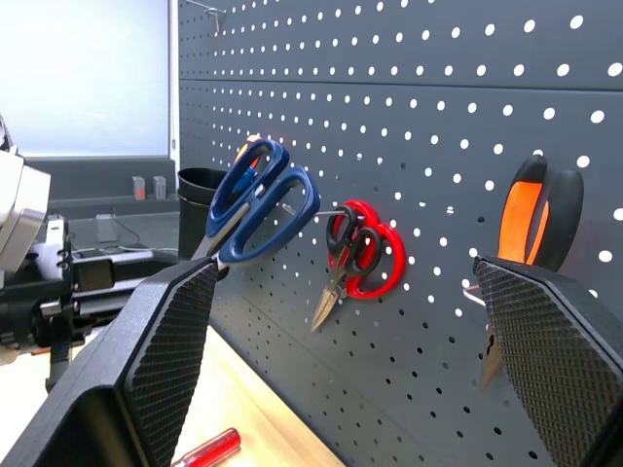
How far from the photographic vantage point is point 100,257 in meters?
0.231

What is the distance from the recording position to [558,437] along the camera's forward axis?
71 millimetres

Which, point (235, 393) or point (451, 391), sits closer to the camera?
point (451, 391)

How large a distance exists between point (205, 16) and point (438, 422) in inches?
22.12

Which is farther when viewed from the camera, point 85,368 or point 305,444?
point 305,444

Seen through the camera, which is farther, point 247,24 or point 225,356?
point 225,356

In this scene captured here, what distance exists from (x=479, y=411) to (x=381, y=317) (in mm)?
101

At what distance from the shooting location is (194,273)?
8.9 cm

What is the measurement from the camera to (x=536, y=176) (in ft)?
0.688

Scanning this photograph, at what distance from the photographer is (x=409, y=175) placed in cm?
28.8

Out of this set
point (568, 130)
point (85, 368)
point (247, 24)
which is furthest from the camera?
point (247, 24)

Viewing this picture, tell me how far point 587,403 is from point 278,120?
0.389m

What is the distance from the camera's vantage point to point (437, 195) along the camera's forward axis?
0.271 meters

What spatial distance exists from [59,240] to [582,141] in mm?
298

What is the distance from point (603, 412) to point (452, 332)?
0.753 feet

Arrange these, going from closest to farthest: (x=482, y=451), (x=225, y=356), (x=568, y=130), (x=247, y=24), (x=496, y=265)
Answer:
(x=496, y=265) → (x=568, y=130) → (x=482, y=451) → (x=247, y=24) → (x=225, y=356)

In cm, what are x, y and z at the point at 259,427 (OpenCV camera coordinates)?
(-5.8, 22.8, 44.3)

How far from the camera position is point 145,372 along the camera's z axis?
0.207 feet

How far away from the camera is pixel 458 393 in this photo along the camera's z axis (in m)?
0.283

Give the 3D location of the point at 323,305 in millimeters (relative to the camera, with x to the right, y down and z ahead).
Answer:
(15, 73, 385)

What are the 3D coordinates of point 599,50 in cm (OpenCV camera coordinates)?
(14.6, -9.3, 19.0)

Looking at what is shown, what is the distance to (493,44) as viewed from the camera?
229 mm
